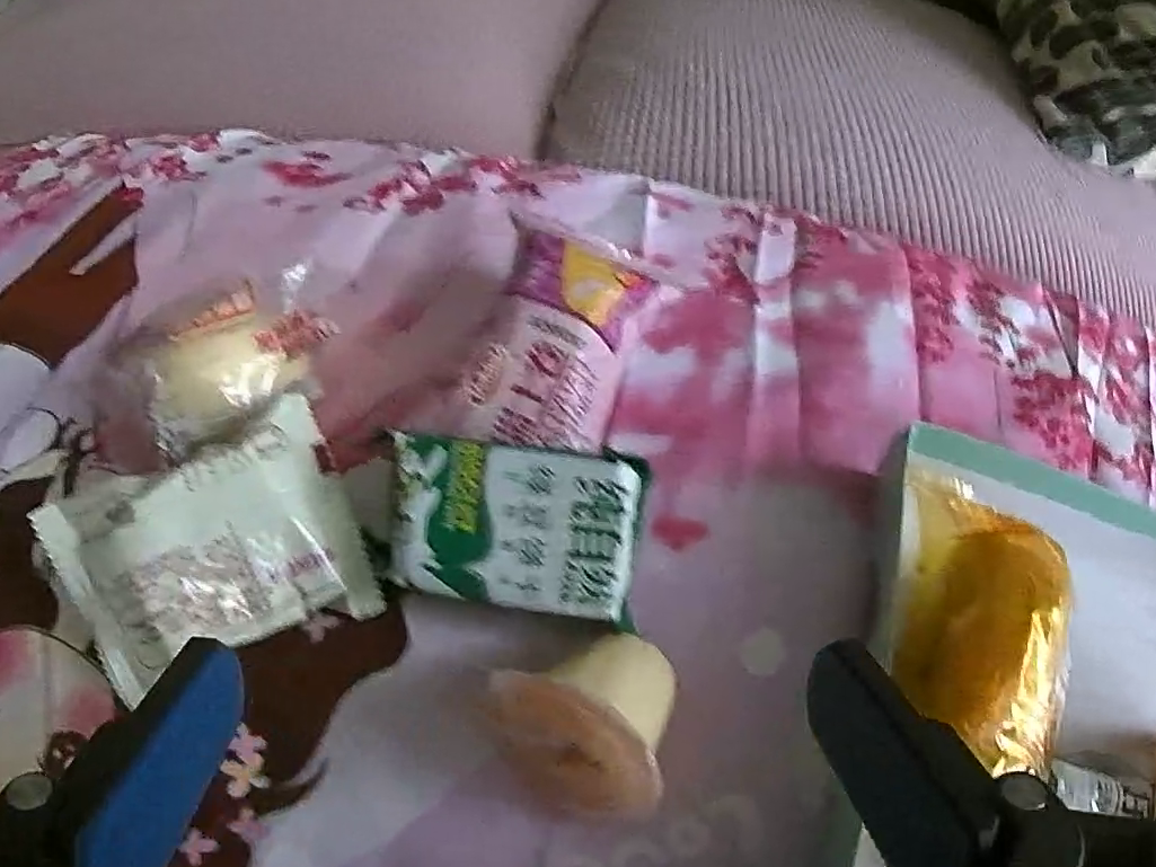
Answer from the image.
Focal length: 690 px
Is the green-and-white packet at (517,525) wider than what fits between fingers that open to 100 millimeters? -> no
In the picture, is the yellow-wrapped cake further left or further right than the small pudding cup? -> right
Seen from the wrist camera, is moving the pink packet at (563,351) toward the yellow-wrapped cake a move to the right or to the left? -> right
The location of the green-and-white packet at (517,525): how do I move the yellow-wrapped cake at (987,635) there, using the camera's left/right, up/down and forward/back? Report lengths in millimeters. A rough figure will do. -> left 117 millimeters, up 27 millimeters and forward 34 millimeters
